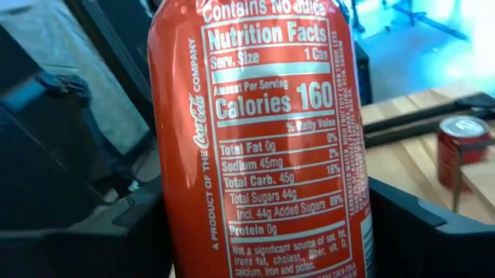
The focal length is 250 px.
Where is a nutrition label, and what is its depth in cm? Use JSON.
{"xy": [284, 131], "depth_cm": 6.3}
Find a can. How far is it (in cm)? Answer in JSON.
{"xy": [253, 74], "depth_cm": 6.3}
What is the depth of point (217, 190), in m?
0.064
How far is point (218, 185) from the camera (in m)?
0.064
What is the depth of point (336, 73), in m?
0.070
